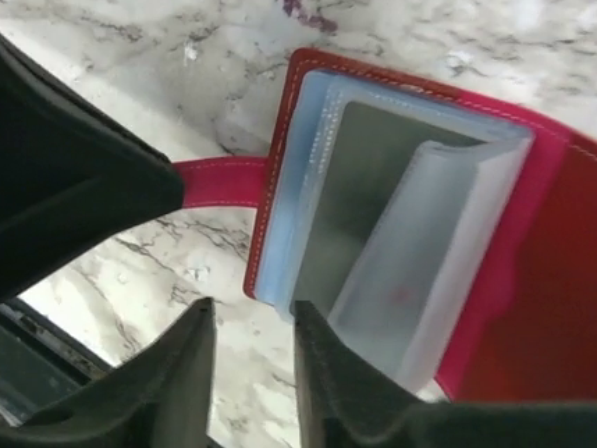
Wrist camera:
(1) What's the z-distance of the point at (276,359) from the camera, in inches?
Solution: It's roughly 9.6 in from the lens.
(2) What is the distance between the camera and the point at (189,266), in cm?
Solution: I'd estimate 24.7 cm.
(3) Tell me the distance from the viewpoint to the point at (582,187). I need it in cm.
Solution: That's 16.4 cm.
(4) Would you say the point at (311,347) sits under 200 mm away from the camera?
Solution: Yes.
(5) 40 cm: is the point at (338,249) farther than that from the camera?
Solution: No.
